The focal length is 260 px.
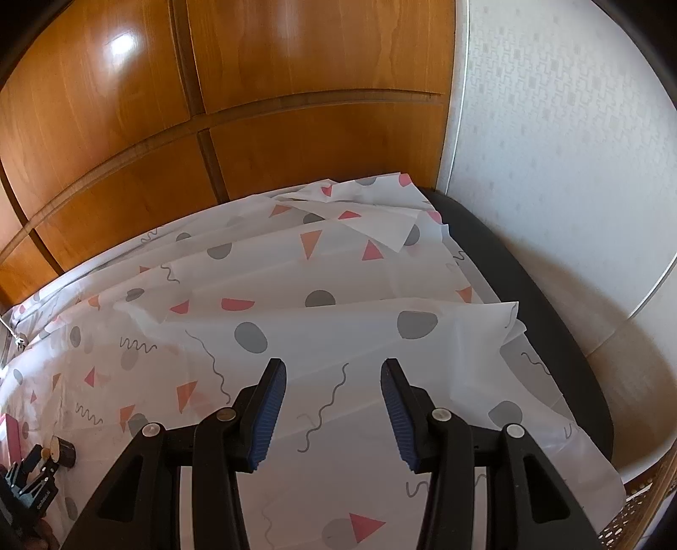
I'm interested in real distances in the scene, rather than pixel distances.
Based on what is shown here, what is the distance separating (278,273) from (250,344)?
93 mm

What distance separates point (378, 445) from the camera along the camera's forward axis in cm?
17.2

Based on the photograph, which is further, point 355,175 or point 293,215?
point 355,175

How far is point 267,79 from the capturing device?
23.3 centimetres

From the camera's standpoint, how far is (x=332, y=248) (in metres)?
0.28

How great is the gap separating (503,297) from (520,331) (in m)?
0.05

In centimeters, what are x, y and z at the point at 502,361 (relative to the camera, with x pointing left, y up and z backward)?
(-16.3, -6.4, -20.7)

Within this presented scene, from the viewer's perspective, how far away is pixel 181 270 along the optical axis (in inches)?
10.17

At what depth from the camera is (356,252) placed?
284 mm

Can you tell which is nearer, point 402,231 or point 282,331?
point 282,331

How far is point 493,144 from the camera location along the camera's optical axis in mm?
283

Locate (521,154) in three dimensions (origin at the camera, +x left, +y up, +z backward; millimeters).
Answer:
(-253, 189, -244)

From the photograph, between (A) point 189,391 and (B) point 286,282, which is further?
(B) point 286,282

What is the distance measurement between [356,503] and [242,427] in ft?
0.46

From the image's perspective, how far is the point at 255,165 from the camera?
32.1cm

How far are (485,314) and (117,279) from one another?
449 millimetres

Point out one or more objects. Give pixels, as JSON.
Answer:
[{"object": "cut fruit", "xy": [61, 449]}]

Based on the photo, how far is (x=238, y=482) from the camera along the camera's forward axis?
155mm
